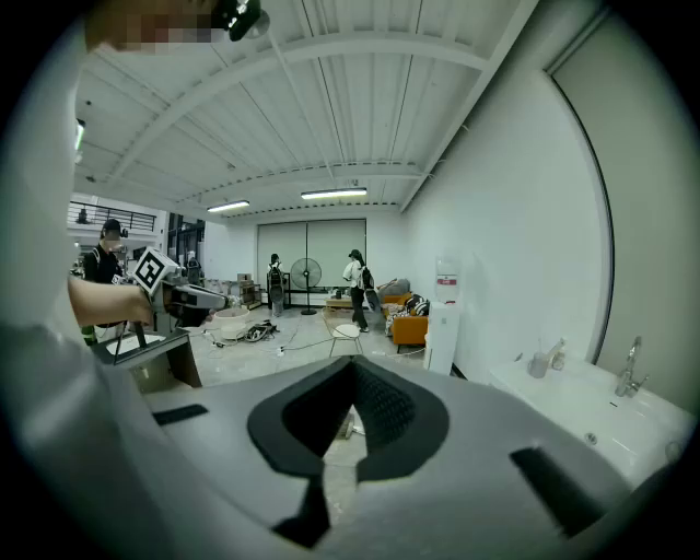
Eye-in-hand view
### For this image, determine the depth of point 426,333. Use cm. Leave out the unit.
216.2

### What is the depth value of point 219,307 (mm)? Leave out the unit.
278

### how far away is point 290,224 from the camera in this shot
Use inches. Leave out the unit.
200.4

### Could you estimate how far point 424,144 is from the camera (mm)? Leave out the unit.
1843

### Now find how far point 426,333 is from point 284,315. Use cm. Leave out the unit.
340.5

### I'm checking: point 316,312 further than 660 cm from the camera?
No

